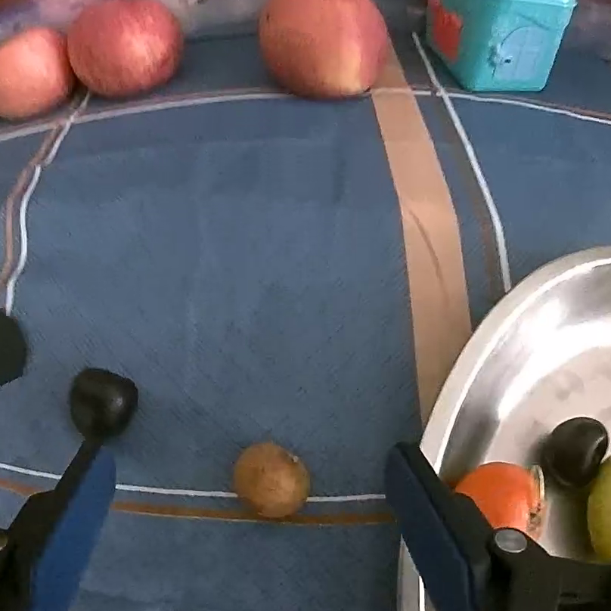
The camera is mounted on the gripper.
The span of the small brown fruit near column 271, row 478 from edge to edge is 27 mm.
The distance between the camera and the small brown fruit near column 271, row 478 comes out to 145 mm.
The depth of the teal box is 198 mm.
